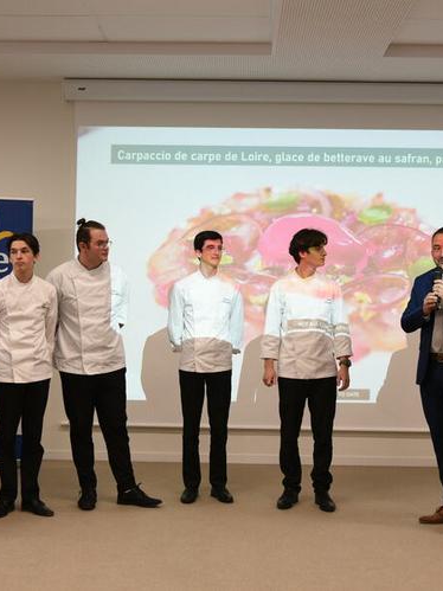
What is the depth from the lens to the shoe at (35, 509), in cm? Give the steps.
Edge pixels: (20, 505), (54, 512)
Physical size across the line of sight ~ 21.0 cm
Apparent size = sqrt((54 - 20)**2 + (512 - 505)**2) = 35 px
Focal length ~ 860 px
Distance = focal length * physical size / apparent size = 860 * 21.0 / 35 = 516.0 cm
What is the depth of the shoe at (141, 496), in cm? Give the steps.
Edge pixels: (117, 496), (162, 501)
Physical size across the line of sight ~ 28.9 cm
Apparent size = sqrt((162 - 117)**2 + (501 - 496)**2) = 45 px
Distance = focal length * physical size / apparent size = 860 * 28.9 / 45 = 552.3 cm
